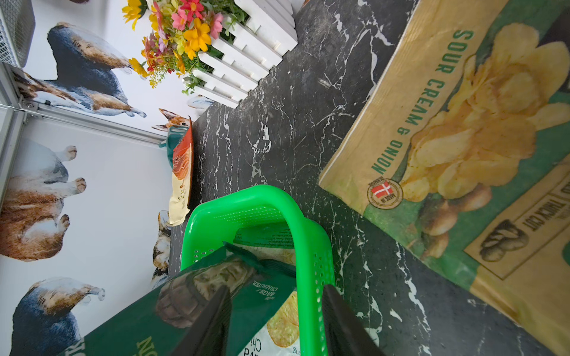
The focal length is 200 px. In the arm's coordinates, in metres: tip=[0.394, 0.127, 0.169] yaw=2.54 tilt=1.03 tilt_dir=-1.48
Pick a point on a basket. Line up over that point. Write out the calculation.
Basket: pixel (260, 204)
Where the gripper would land: (391, 265)
Error right in the image ≈ -0.100 m
Error up in the image ≈ 0.057 m
Image right, in the arm's axes = (cos(yaw), sin(yaw)) = (cos(2.54), sin(2.54)) = (-0.824, 0.566)
Image up, in the arm's axes = (-sin(yaw), cos(yaw)) = (-0.566, -0.824)
Move = error right · image right + error up · image up = -0.100 · (-0.824, 0.566) + 0.057 · (-0.566, -0.824) = (0.050, -0.104) m
Target = tip + move = (0.394, 0.127) + (0.050, -0.104) = (0.444, 0.023) m
Length of the move = √(0.050² + (-0.104)²) = 0.115 m
Lined up to begin with (within 0.02 m)? 0.115 ≥ 0.02, so no
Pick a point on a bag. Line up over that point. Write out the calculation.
Bag: pixel (450, 162)
Where the gripper would land: (391, 265)
Error right in the image ≈ 0.061 m
Error up in the image ≈ 0.078 m
Image right, in the arm's axes = (cos(yaw), sin(yaw)) = (cos(2.54), sin(2.54)) = (-0.824, 0.566)
Image up, in the arm's axes = (-sin(yaw), cos(yaw)) = (-0.566, -0.824)
Move = error right · image right + error up · image up = 0.061 · (-0.824, 0.566) + 0.078 · (-0.566, -0.824) = (-0.094, -0.030) m
Target = tip + move = (0.394, 0.127) + (-0.094, -0.030) = (0.300, 0.097) m
Length of the move = √((-0.094)² + (-0.030)²) = 0.099 m
Lined up to begin with (within 0.02 m)? 0.099 ≥ 0.02, so no
